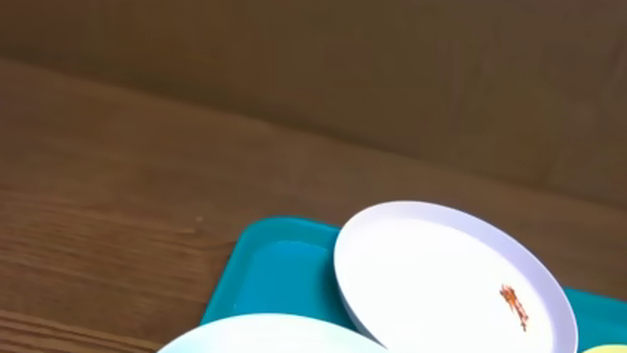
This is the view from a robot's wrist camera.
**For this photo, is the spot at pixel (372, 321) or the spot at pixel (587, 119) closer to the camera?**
the spot at pixel (372, 321)

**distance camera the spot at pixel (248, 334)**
261 mm

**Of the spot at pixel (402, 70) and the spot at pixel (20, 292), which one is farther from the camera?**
the spot at pixel (402, 70)

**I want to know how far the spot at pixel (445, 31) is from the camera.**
542 mm

